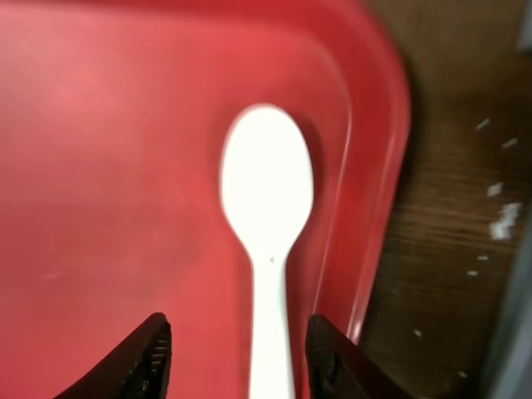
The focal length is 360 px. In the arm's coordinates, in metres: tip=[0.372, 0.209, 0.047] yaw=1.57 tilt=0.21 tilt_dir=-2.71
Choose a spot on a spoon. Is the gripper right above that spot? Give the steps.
Spoon: at (266, 164)
Where the gripper would land: (247, 262)
Offset right in the picture ≈ 0.007 m
Offset up in the picture ≈ 0.038 m
Picture right, in the arm's axes = (cos(yaw), sin(yaw)) = (cos(1.57), sin(1.57)) = (0.001, 1.000)
Picture up, in the arm's axes = (-sin(yaw), cos(yaw)) = (-1.000, 0.001)
Move = offset right · picture right + offset up · picture up = 0.007 · (0.001, 1.000) + 0.038 · (-1.000, 0.001) = (-0.038, 0.007) m
Goal = tip + move = (0.372, 0.209) + (-0.038, 0.007) = (0.334, 0.216) m
Distance to move = √((-0.038)² + 0.007²) = 0.039 m
Lined up (within 0.02 m)? 0.039 ≥ 0.02, so no
